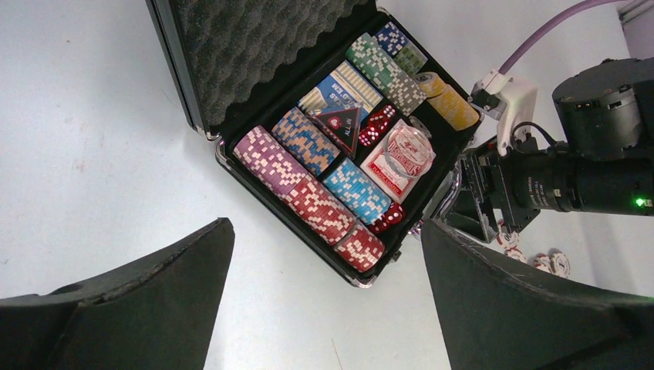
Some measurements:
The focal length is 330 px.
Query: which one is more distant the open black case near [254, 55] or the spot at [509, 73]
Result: The spot at [509, 73] is deeper.
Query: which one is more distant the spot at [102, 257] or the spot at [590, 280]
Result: The spot at [590, 280] is deeper.
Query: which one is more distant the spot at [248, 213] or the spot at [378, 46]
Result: The spot at [378, 46] is deeper.
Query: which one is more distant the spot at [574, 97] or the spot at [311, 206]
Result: The spot at [311, 206] is deeper.
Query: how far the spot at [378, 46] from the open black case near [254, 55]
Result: 170 millimetres
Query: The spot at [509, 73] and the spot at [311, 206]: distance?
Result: It comes to 436 millimetres.
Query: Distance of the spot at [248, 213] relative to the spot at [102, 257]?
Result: 132 millimetres
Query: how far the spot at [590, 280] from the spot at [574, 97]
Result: I get 396 millimetres.
